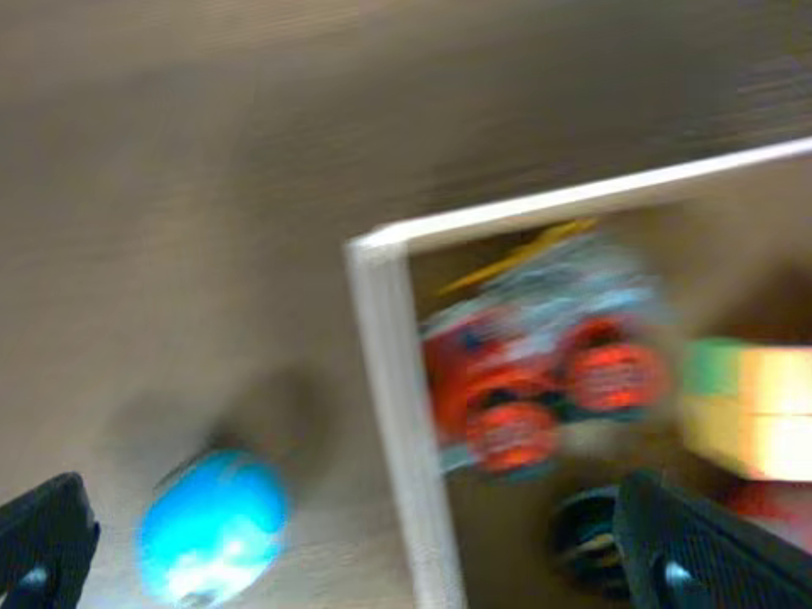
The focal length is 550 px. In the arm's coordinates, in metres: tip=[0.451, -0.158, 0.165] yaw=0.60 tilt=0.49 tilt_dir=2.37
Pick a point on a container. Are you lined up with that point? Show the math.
Container: at (762, 225)
Spot straight below the gripper: (396, 382)
Offset right in the image ≈ 0.166 m
Offset up in the image ≈ 0.075 m
Image right, in the arm's axes = (cos(yaw), sin(yaw)) = (cos(0.60), sin(0.60)) = (0.825, 0.565)
Image up, in the arm's axes = (-sin(yaw), cos(yaw)) = (-0.565, 0.825)
Move = offset right × image right + offset up × image up = 0.166 × (0.825, 0.565) + 0.075 × (-0.565, 0.825) = (0.095, 0.156) m
Target = tip + move = (0.451, -0.158) + (0.095, 0.156) = (0.546, -0.002) m
Length of the move = √(0.095² + 0.156²) = 0.183 m
Lined up (within 0.02 m)? 0.183 ≥ 0.02, so no
